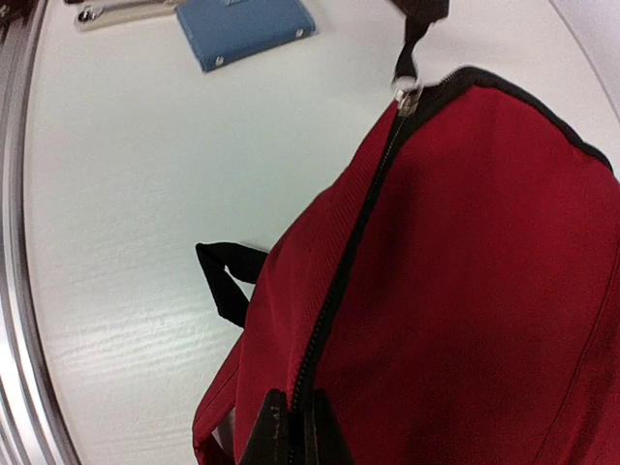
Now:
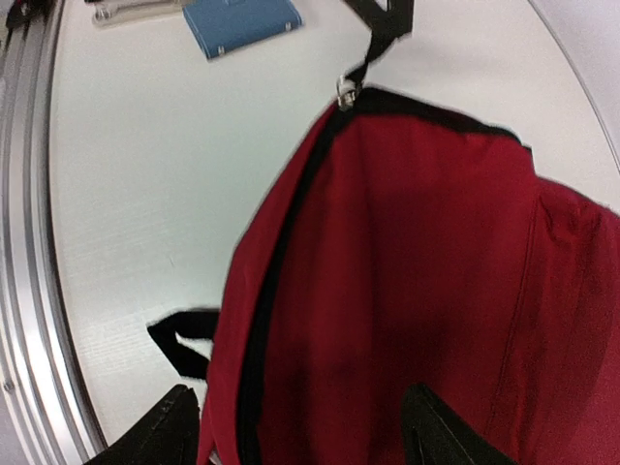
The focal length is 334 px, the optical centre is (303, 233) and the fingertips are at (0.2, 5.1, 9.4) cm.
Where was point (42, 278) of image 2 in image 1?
[11, 288]
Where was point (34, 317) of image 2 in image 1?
[3, 329]
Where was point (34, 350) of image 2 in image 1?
[3, 361]
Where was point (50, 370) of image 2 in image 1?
[20, 381]
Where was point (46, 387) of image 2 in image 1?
[15, 398]
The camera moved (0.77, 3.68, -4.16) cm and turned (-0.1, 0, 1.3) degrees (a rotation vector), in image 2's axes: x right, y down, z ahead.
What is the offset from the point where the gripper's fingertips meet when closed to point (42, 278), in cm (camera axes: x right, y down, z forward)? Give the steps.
In image 1: (11, 288)
Lens distortion: too large to triangulate
Estimated depth ≈ 22.6 cm
Right of the camera ≈ -22.6 cm
Down from the camera ≈ 3.9 cm
Offset = (right, down, depth) - fingertips = (-22.6, 3.9, 22.6) - (0.2, 5.1, 9.4) = (-22.8, -1.2, 13.2) cm
Is that point where the fingertips would close? no
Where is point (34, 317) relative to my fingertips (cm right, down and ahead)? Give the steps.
In image 1: (3, 329)
Lens distortion: too large to triangulate
Estimated depth ≈ 21.8 cm
Right of the camera ≈ -23.3 cm
Down from the camera ≈ 7.3 cm
Offset = (right, down, depth) - fingertips = (-23.3, 7.3, 21.8) - (0.2, 5.1, 9.4) = (-23.5, 2.2, 12.4) cm
Is that point where the fingertips would close? no
